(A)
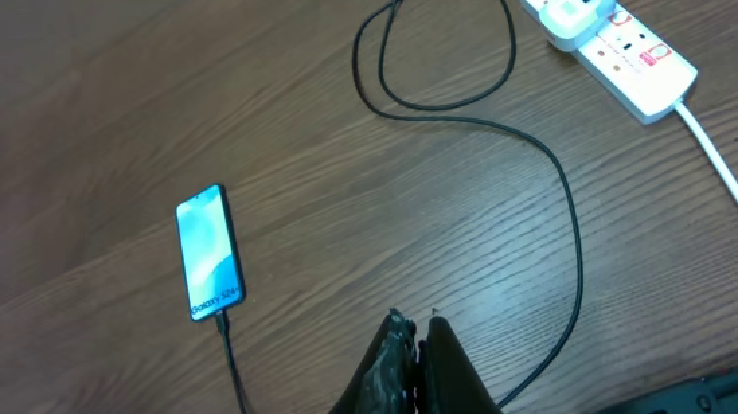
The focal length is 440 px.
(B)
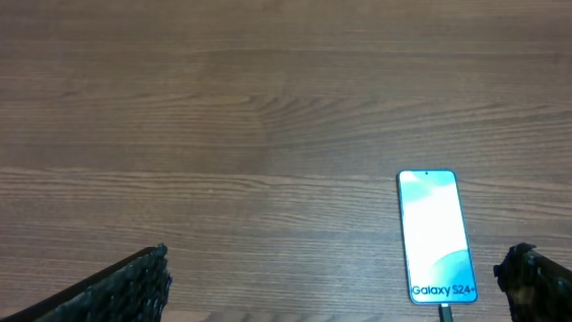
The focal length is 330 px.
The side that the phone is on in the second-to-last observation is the left.
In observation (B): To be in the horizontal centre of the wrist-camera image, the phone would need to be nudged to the left.
